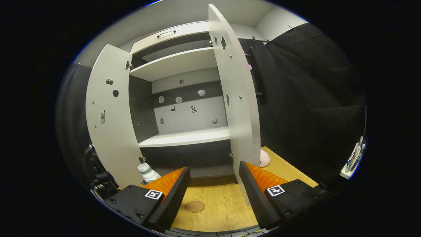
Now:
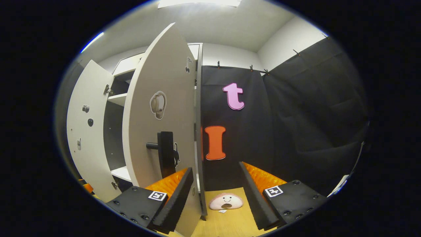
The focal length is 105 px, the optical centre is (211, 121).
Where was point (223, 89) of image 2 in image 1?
hidden
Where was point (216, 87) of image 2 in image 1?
hidden
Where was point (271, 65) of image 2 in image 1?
[271, 36]
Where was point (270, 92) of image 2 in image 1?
[275, 57]
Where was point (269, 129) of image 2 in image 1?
[280, 88]
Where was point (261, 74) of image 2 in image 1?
[264, 43]
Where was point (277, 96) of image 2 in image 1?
[282, 60]
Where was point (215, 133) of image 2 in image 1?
hidden
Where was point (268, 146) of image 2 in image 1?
[282, 104]
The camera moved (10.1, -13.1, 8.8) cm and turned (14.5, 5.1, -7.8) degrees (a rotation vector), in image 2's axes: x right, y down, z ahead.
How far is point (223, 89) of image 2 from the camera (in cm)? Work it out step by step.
In image 1: hidden, so can't triangulate
Depth by eye ~ 88.5 cm
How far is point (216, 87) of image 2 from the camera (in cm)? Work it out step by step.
In image 1: hidden, so can't triangulate
Depth by eye ~ 88.5 cm
